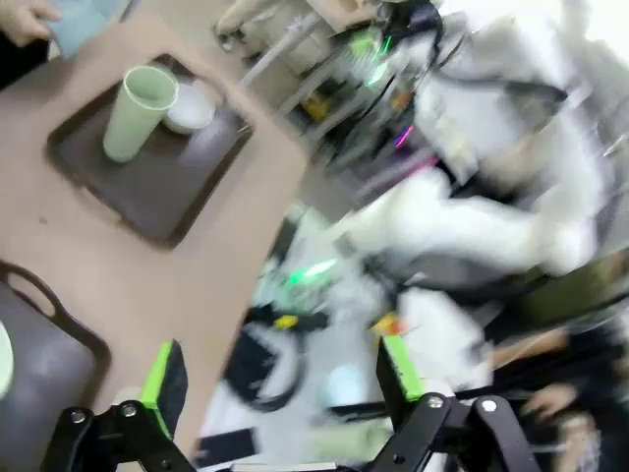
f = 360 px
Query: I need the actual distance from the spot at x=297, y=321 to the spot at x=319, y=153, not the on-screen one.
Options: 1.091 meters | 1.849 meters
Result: 1.849 meters
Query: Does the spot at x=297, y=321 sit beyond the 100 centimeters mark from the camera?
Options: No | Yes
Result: No
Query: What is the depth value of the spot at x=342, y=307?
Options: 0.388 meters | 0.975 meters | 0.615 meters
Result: 0.975 meters
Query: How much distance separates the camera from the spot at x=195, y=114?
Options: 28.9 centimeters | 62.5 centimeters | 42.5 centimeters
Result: 62.5 centimeters
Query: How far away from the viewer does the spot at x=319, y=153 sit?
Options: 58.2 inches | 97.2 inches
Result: 97.2 inches
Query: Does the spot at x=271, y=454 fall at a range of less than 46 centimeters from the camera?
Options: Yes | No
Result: No
